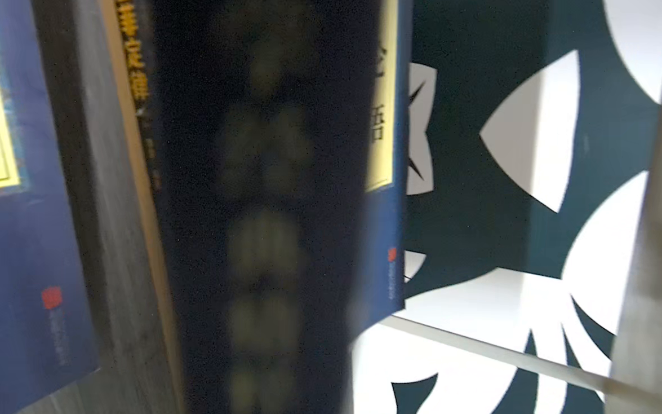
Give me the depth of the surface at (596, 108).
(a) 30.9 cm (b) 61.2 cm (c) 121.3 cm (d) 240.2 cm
(a) 30.9 cm
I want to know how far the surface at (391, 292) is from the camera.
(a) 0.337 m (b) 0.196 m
(b) 0.196 m
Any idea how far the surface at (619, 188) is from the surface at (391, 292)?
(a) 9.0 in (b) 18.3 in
(a) 9.0 in
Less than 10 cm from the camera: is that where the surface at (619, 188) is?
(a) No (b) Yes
(a) No
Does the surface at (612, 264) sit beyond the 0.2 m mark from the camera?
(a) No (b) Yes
(b) Yes
